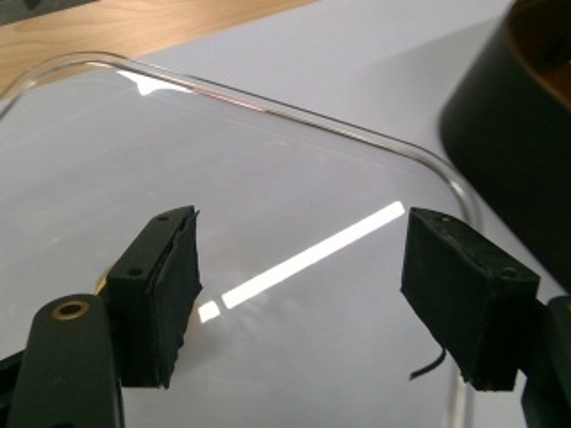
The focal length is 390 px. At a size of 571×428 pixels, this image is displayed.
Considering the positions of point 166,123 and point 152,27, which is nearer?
point 166,123

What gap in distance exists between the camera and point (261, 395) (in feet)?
0.492

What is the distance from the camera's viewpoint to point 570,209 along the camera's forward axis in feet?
0.541

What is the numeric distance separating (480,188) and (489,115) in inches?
1.48

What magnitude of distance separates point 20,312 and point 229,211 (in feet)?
0.319

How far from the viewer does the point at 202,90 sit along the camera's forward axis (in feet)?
0.714

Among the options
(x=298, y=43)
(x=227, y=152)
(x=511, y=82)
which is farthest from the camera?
(x=298, y=43)

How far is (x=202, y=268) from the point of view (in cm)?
17.0

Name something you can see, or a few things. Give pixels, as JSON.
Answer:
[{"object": "clear lid", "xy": [159, 145]}]

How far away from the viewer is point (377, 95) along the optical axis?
230 millimetres

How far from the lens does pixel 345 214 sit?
7.49 inches

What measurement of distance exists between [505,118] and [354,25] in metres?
0.128

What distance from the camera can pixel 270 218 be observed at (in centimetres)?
18.5

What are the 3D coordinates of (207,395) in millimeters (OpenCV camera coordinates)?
(-30, 70, 148)

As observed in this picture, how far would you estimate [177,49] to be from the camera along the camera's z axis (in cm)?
23.1

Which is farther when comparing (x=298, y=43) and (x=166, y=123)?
(x=298, y=43)

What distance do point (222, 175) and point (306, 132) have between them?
0.173 feet

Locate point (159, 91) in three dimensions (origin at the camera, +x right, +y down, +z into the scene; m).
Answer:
(-0.071, -0.069, 0.214)
